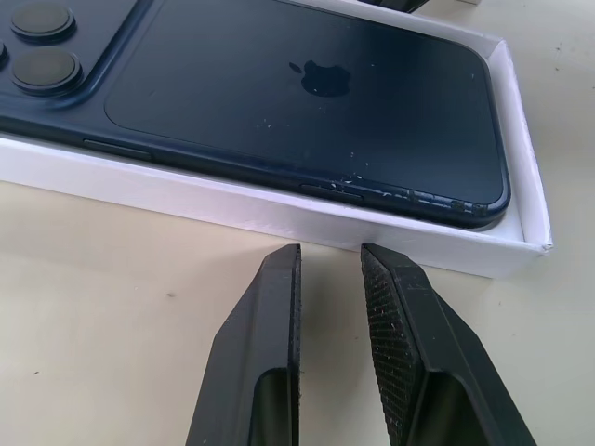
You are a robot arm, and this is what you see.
**Question:** Is distance camera to the spot at pixel (98, 255) smaller than 4 centimetres?
**Answer:** nope

**Question:** what is distance of the white box near (279, 213) to the camera
Answer in centimetres.
**Answer:** 9.6 centimetres

**Question:** So how far away from us is the spot at pixel (477, 238) in this picture? Answer in centimetres.
**Answer:** 9.5 centimetres

**Question:** Give the depth of the spot at pixel (83, 184) relative to the camera. Answer in centimetres.
**Answer:** 9.9 centimetres

